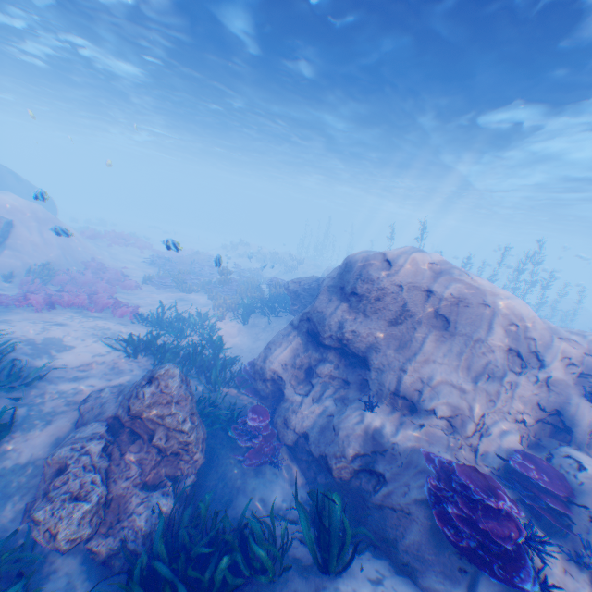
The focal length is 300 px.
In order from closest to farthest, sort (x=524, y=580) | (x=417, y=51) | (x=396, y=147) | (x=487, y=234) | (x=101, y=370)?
(x=524, y=580) → (x=101, y=370) → (x=417, y=51) → (x=396, y=147) → (x=487, y=234)

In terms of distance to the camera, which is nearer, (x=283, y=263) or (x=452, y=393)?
(x=452, y=393)

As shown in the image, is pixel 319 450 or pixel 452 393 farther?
pixel 319 450

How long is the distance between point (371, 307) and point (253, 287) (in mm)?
13335

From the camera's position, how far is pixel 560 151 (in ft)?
55.5

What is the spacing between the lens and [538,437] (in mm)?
6883

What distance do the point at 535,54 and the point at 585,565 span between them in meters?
13.8

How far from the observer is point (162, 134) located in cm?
3497

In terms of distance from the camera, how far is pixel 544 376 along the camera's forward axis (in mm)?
7082

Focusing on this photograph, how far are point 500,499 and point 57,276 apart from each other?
800 inches

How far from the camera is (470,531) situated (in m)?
4.55

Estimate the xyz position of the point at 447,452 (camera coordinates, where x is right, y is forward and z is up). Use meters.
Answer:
(3.19, 6.25, -3.31)

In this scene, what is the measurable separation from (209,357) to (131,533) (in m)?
6.28

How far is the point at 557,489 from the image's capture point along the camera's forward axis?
542cm

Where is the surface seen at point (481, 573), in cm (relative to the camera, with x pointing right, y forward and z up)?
(296, 472, -442)

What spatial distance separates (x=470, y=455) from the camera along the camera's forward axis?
642 cm

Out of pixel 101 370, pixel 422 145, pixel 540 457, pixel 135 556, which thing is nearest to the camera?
pixel 135 556

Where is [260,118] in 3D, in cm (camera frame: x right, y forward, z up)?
(-266, 2214, 1325)

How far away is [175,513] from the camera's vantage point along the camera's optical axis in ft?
17.3

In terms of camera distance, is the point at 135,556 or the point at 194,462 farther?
the point at 194,462

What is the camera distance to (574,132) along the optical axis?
14500 millimetres

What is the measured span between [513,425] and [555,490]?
1460 mm

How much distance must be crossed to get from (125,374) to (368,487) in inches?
293
